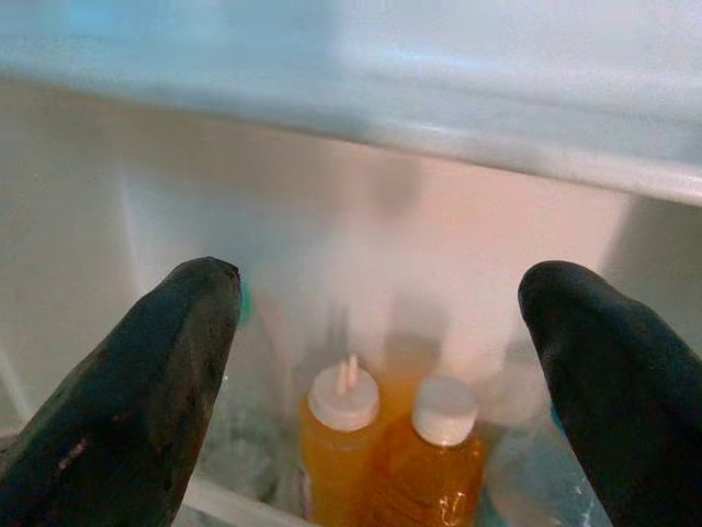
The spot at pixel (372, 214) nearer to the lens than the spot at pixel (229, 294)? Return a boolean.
false
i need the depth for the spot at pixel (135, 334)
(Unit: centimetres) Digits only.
6.6
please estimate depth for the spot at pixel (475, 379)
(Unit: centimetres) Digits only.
23.0
